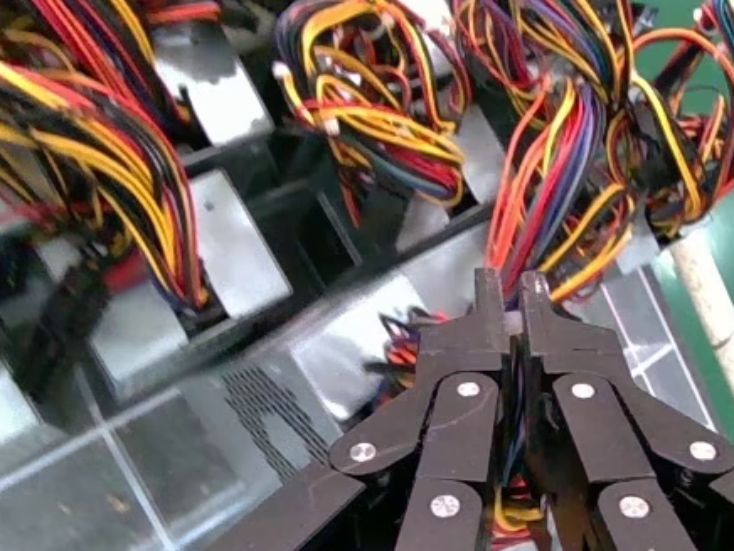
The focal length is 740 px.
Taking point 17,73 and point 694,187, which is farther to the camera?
point 694,187

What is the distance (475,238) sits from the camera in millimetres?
384

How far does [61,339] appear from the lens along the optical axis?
0.968 ft

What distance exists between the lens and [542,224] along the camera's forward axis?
32.0 cm

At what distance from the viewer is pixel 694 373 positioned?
1.804 feet

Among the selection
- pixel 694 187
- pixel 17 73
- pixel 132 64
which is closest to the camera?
pixel 17 73

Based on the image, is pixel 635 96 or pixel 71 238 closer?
pixel 71 238

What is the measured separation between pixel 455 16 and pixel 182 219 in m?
0.17

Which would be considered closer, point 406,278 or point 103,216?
point 103,216

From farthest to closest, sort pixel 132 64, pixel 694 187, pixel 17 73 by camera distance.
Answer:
pixel 694 187, pixel 132 64, pixel 17 73

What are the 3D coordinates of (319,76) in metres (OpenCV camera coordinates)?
(-0.017, -0.075, 0.282)

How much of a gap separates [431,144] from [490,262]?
0.06m

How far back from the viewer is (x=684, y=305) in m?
0.57

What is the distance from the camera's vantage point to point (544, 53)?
0.36 m

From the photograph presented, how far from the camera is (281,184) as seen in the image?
422 mm

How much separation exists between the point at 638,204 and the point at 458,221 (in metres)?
0.12

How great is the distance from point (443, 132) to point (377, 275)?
0.09 m

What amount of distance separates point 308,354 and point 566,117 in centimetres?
16.0

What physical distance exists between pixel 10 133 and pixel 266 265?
123 mm

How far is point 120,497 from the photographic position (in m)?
0.43

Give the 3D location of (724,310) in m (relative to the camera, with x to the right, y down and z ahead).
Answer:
(0.274, 0.027, 0.532)

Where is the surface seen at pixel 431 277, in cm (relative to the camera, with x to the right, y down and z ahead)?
(3.4, 0.1, 37.1)

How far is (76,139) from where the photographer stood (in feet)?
0.84
